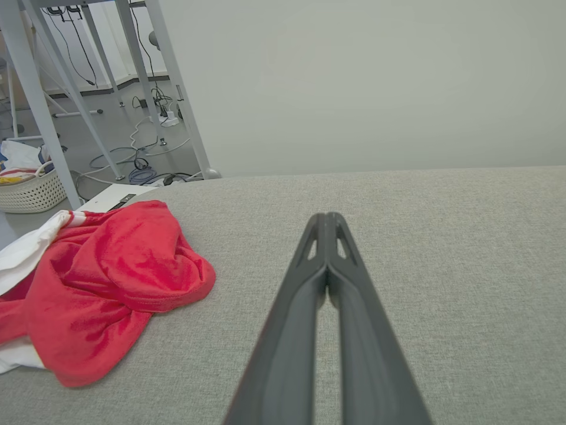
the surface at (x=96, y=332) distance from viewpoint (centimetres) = 25.1
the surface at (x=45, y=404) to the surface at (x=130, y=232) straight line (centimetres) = 15.1
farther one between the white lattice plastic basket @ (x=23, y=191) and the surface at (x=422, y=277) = white lattice plastic basket @ (x=23, y=191)
